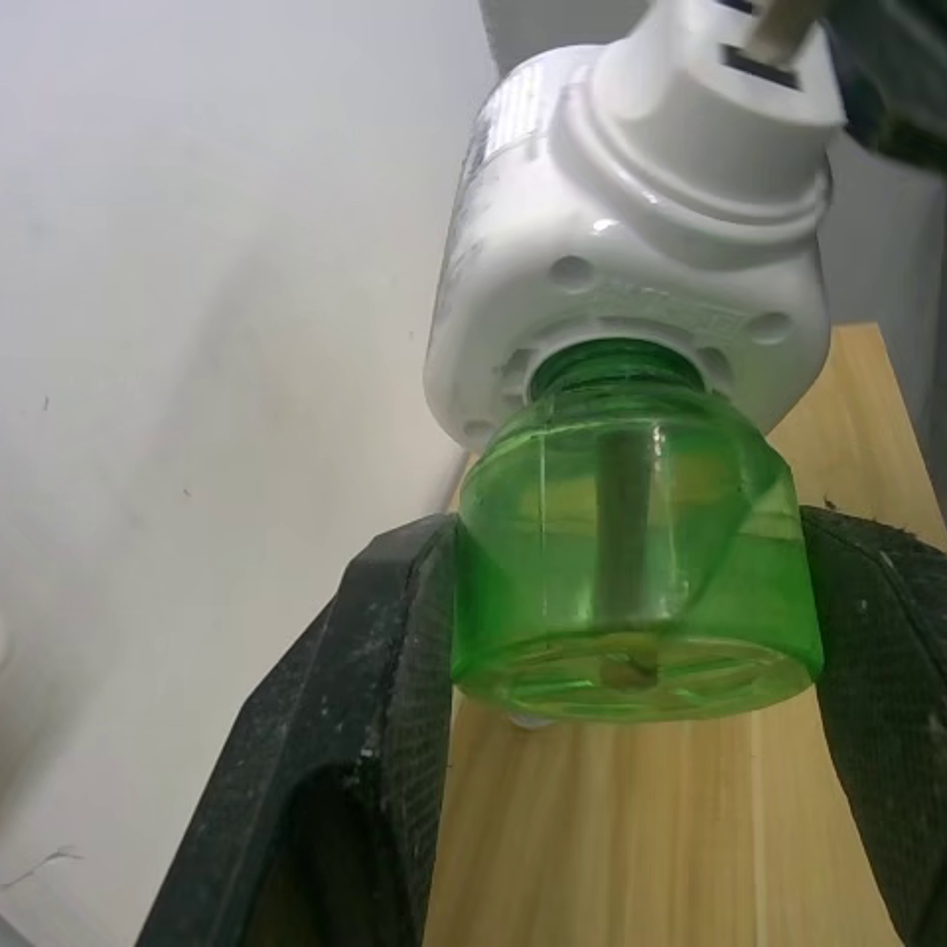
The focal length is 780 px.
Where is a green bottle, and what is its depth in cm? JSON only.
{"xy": [634, 586], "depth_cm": 8.1}
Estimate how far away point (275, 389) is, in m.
0.37
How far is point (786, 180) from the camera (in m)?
0.09
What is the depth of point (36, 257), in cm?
25.4
